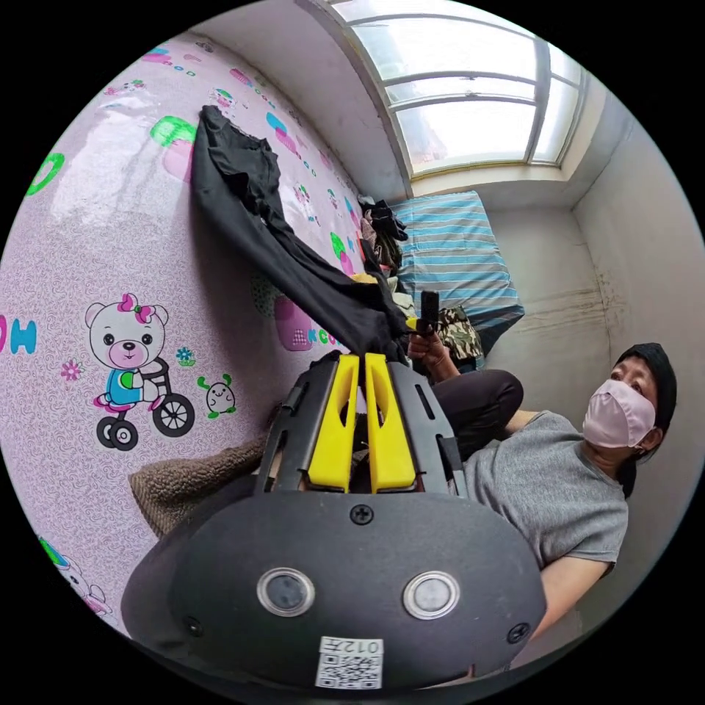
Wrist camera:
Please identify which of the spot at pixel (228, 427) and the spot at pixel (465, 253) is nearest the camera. spot at pixel (228, 427)
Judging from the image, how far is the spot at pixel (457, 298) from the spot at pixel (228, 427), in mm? 1609
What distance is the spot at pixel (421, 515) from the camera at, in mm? 46
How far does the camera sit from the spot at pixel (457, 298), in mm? 1425
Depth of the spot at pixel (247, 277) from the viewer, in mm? 342
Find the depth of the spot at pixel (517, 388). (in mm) 333
